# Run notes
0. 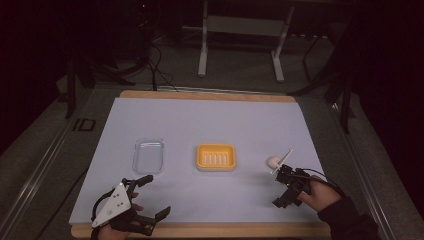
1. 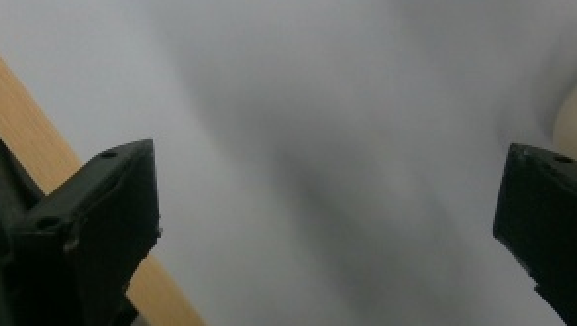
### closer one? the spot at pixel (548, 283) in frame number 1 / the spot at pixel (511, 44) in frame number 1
the spot at pixel (548, 283) in frame number 1

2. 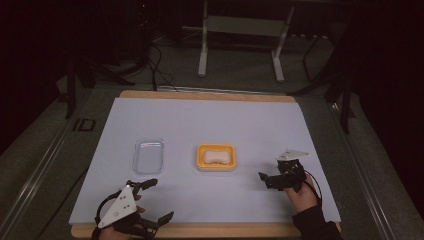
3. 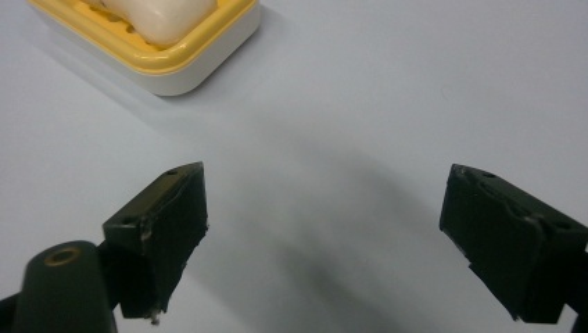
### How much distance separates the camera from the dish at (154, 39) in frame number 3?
16.4 cm

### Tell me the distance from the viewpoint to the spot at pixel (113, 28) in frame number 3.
17.0 cm

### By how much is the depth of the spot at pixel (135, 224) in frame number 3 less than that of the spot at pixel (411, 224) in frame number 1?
8.6 cm

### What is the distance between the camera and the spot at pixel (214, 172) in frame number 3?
16.6 cm

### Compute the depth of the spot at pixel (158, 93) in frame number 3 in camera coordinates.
17.3 cm

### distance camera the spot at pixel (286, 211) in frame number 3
15.9 cm

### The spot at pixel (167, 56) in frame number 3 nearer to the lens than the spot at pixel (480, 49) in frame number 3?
yes

